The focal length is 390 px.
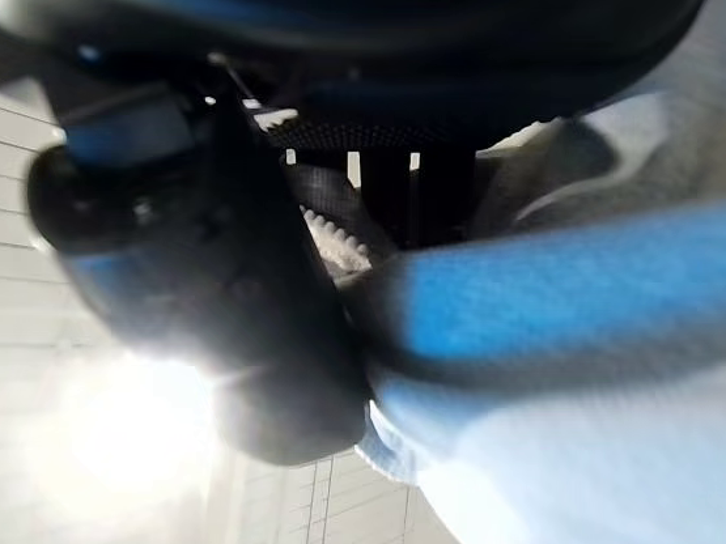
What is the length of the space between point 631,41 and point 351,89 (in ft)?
0.14

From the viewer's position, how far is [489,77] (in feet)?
0.20

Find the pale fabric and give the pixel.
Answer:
[624, 471]

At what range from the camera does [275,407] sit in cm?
7.3

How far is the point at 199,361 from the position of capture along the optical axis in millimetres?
65

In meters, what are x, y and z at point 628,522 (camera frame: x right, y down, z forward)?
(0.038, 0.036, 0.056)

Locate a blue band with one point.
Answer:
[572,300]

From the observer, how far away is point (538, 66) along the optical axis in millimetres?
60

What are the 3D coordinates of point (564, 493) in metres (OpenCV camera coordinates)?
(0.031, 0.034, 0.060)

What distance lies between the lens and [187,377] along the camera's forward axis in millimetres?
67

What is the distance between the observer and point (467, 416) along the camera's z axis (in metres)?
0.07

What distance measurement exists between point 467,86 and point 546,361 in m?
0.04

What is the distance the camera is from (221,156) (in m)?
0.05

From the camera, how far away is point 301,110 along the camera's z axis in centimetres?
6.6

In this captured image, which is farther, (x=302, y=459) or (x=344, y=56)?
(x=302, y=459)

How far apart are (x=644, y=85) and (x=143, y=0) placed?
0.274 feet
